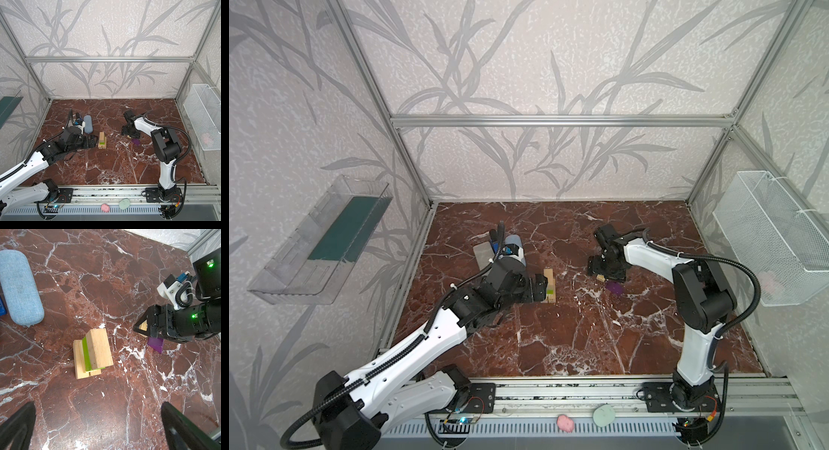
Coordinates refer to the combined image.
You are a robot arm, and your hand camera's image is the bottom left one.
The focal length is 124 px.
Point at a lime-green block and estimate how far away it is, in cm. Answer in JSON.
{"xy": [85, 353], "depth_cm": 23.4}
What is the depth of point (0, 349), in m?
0.236
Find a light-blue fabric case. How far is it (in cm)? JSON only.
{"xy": [19, 286], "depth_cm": 24.1}
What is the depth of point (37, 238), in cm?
32.9
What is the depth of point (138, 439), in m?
0.291
